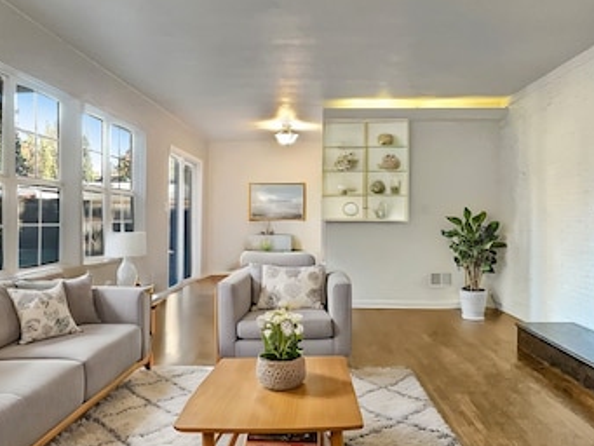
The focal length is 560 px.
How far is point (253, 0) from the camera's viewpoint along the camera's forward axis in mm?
4027

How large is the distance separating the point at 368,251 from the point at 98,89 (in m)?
3.85

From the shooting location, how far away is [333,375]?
2.80 meters

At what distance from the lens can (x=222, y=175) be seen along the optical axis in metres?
11.2

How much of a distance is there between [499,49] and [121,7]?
10.5ft

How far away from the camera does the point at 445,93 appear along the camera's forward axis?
6.75m

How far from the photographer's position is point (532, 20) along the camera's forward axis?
14.2 ft

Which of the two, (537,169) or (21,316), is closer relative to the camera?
(21,316)

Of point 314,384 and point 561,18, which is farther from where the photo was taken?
point 561,18

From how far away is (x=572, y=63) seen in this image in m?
5.39

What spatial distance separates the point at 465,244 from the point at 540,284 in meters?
1.22

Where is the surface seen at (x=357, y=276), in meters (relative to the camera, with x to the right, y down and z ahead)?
(0.85, 0.75, 7.61)

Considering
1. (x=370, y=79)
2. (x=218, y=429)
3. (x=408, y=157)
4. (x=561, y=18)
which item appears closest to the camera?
(x=218, y=429)

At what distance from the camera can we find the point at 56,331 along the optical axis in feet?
11.8

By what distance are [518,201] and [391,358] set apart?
3.18 metres

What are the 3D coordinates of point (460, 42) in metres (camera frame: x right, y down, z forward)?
(1.41, -1.53, 4.88)

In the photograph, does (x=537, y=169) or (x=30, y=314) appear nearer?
(x=30, y=314)

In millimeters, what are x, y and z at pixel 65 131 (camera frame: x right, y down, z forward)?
(-2110, -816, 5328)

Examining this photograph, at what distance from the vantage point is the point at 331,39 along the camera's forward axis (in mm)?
4825

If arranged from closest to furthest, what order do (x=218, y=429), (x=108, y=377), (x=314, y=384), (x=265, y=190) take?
(x=218, y=429) → (x=314, y=384) → (x=108, y=377) → (x=265, y=190)

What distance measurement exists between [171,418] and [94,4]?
2.94 metres

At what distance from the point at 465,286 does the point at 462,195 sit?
48.6 inches

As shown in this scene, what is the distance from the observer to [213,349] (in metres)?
5.02
